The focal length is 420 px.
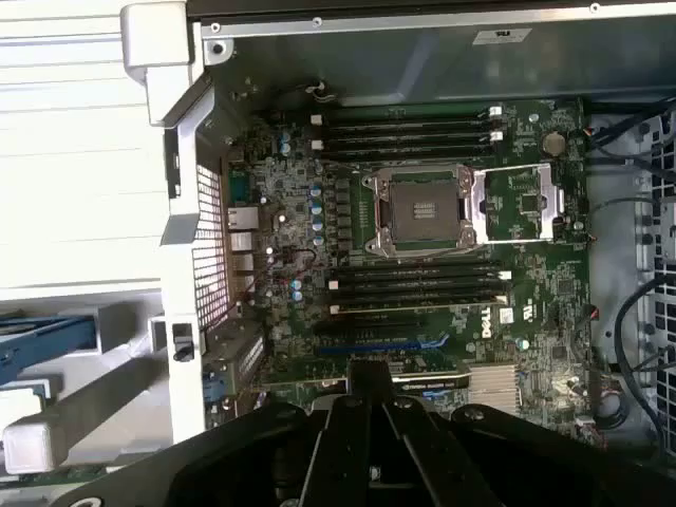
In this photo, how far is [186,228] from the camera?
214 mm

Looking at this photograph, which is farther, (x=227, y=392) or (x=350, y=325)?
(x=350, y=325)

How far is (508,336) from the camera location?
36.0 centimetres

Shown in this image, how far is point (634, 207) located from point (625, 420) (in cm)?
19.3

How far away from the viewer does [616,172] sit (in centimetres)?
37.0

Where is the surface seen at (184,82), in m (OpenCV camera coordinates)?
(-0.077, -0.087, 0.206)

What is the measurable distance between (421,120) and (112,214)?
28.7cm

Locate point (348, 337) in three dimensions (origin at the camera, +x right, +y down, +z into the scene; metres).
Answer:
(0.008, 0.068, 0.360)

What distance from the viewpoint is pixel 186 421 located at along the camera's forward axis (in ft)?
0.693

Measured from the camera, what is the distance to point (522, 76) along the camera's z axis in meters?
0.309

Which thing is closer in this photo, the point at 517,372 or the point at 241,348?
the point at 241,348

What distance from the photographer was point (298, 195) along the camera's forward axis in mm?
353

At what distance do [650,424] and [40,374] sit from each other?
21.70 inches

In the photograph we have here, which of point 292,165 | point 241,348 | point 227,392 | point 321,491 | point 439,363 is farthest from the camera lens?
point 292,165

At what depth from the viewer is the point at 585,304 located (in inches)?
14.09

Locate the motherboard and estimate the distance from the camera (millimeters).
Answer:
(424, 263), 355 millimeters

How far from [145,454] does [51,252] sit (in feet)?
0.665

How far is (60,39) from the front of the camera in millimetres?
370
